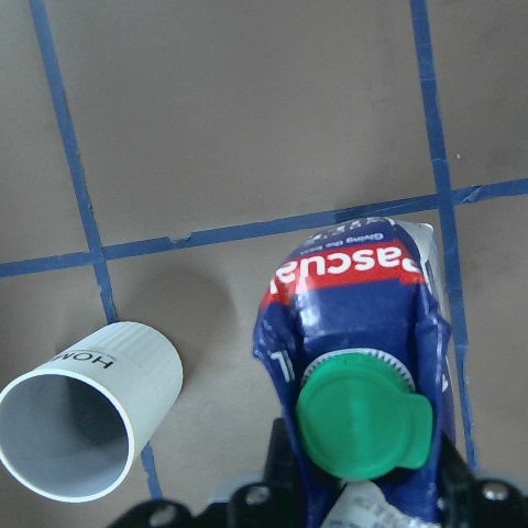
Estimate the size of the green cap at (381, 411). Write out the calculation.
Real span: about 3.2 cm
Edges: (299, 425), (429, 404)
Span in the image = sqrt((429 - 299)^2 + (425 - 404)^2) = 132 px
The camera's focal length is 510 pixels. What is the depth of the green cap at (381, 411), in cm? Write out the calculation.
Depth = focal length * real span / span in the image = 510 * 3.2 / 132 = 12.4 cm
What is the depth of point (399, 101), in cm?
32.9
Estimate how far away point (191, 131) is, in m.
0.34
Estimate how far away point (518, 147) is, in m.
0.33
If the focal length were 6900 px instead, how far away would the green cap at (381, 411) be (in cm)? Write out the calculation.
Depth = focal length * real span / span in the image = 6900 * 3.2 / 132 = 167.3 cm
